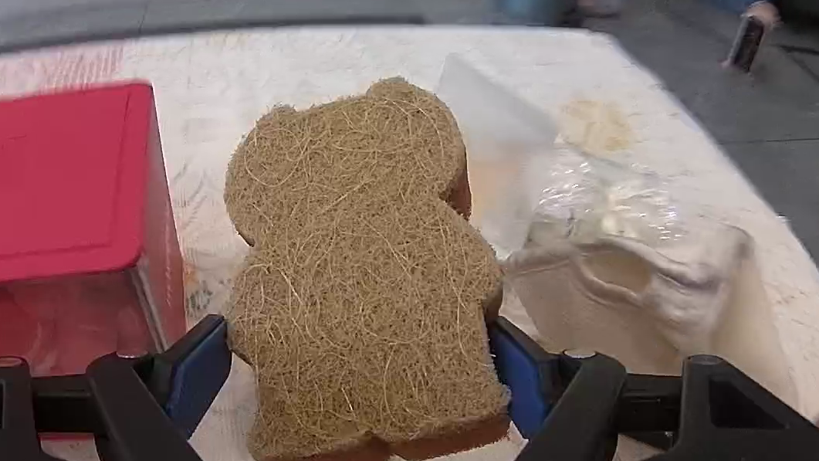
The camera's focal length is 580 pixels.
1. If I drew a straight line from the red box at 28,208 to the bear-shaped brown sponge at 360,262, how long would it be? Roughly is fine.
5 inches
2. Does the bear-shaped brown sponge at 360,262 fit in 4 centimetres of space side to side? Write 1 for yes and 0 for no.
0
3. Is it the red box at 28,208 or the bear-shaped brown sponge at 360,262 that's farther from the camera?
the red box
